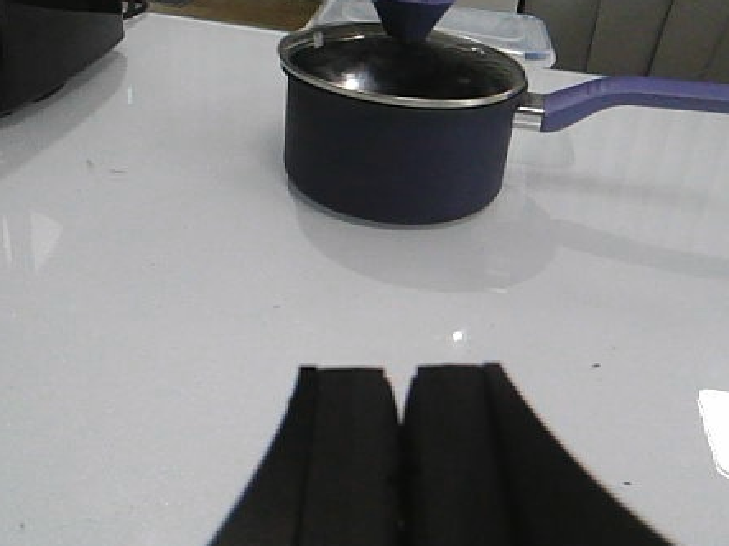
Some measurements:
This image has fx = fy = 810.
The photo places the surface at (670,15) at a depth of 154.0 cm.
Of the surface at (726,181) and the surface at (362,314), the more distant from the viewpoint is the surface at (726,181).
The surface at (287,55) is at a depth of 52.9 cm.
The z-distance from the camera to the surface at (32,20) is 61.4 cm.
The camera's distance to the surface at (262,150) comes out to 62.6 cm.
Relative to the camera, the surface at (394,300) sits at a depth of 46.4 cm.
